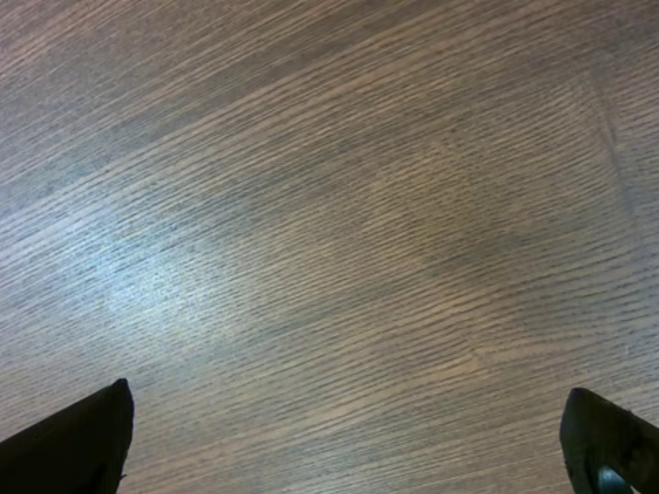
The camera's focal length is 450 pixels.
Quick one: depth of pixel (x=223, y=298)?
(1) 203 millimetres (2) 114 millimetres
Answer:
(1)
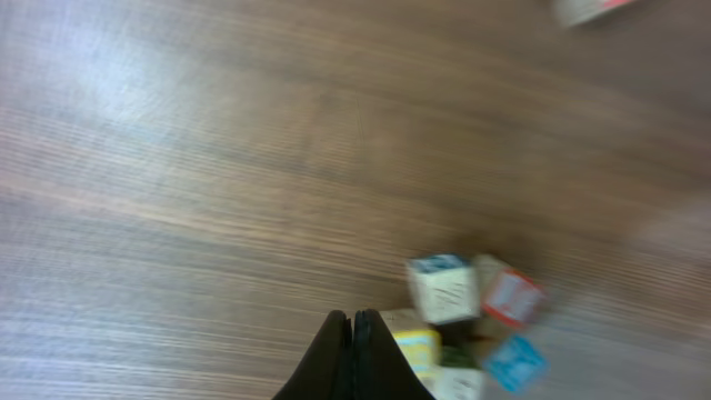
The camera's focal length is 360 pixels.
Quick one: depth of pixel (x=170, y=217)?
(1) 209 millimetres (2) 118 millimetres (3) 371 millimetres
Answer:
(1)
